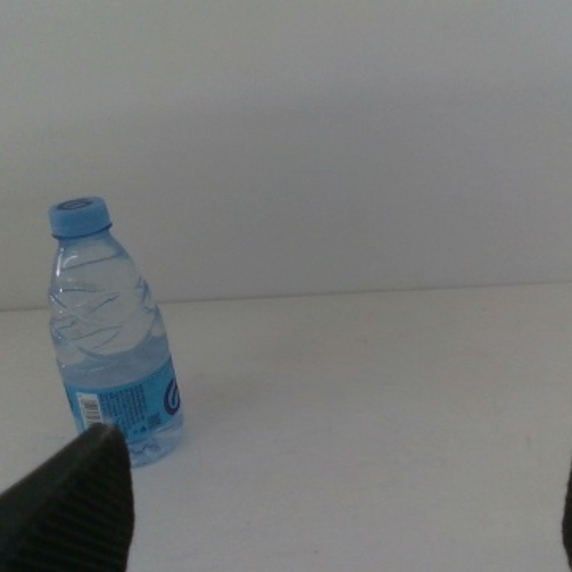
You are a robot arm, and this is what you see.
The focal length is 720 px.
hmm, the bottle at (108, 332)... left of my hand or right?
left

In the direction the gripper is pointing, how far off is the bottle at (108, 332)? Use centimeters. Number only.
27.2

